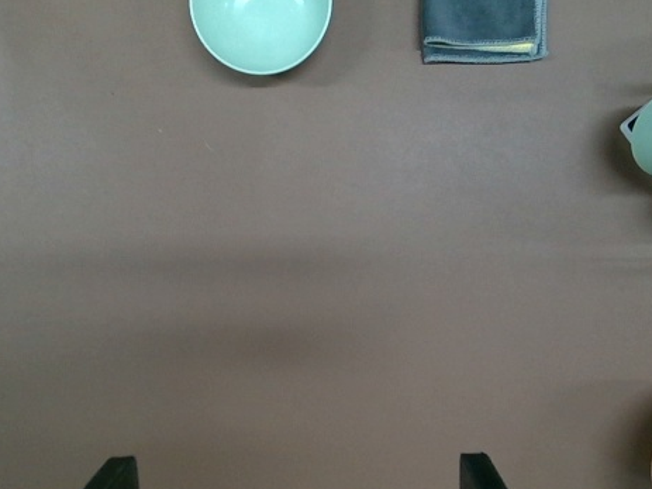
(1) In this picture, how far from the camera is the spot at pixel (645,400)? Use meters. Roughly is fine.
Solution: Approximately 0.58 m
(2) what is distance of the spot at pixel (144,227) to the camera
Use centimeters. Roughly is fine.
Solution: Approximately 60 cm
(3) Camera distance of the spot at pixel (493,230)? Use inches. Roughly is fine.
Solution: Approximately 23 in
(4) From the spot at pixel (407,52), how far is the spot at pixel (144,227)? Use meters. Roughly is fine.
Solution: Approximately 0.34 m
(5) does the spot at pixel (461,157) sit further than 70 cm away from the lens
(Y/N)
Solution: N
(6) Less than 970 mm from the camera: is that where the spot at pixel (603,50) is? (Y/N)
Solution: Y
